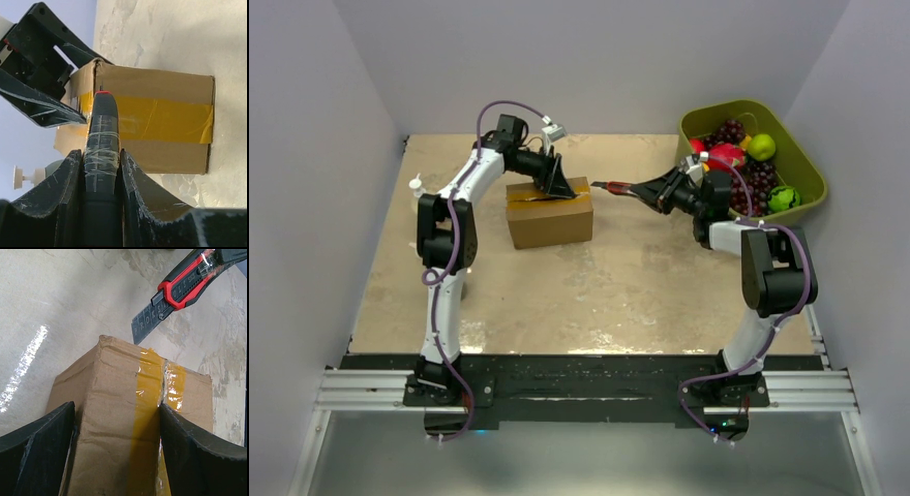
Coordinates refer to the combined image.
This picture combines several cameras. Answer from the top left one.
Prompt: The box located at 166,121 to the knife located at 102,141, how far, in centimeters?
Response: 15.2 cm

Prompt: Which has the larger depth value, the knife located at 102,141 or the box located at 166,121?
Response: the box

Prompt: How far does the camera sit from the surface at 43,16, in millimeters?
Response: Its depth is about 298 mm.

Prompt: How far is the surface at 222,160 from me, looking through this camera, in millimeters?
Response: It's roughly 282 mm from the lens.

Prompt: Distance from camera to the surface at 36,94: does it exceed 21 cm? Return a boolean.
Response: True

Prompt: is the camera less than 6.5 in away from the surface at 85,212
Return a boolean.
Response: True

